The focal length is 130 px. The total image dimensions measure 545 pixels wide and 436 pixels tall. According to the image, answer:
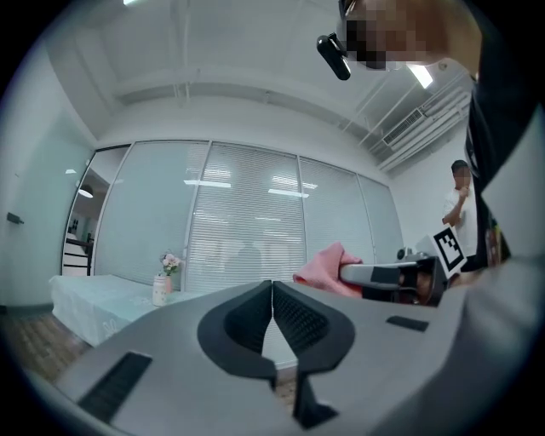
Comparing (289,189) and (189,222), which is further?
(289,189)

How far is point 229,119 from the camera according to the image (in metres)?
1.48

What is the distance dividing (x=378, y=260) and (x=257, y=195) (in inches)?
70.87

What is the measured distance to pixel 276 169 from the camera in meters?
1.42

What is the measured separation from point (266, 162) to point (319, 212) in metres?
0.84

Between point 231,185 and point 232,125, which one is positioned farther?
point 232,125

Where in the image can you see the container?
(160, 289)

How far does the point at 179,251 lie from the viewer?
925mm

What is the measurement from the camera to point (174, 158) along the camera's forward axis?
1.14 metres

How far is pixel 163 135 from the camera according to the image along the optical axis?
3.788 feet

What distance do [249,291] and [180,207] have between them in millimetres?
1253

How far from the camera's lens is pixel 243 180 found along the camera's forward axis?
1.27 m

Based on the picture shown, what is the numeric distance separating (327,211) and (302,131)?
132.3 centimetres

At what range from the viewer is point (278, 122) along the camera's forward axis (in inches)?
66.34

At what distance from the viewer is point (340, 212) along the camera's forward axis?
57.90 inches

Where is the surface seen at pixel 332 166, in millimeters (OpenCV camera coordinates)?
(861, -741, 1686)

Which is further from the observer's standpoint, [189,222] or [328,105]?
[328,105]

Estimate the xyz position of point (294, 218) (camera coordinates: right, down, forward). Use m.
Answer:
(0.217, 0.007, 1.288)
